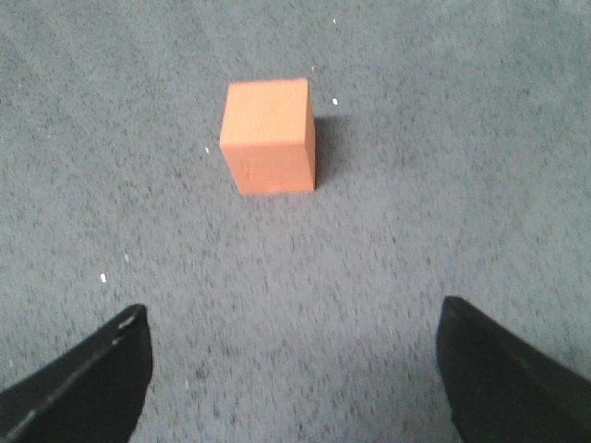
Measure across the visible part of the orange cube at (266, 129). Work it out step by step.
Physical size ≈ 8.3 cm
Edge pixels: (264, 81), (270, 192)
Apparent size = √((270 - 264)² + (192 - 81)²) = 111 px
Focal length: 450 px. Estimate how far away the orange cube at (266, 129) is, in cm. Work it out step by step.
Distance from the camera = focal length · physical size / apparent size = 450 · 8.3 / 111 = 33.6 cm
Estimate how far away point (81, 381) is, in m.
0.079
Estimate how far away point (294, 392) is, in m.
0.280
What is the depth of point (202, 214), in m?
0.361
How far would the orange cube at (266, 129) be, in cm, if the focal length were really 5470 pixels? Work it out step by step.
Distance from the camera = focal length · physical size / apparent size = 5470 · 8.3 / 111 = 409.0 cm
